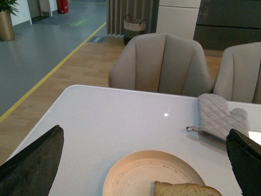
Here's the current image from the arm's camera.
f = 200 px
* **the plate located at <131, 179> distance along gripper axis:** 22.2 centimeters
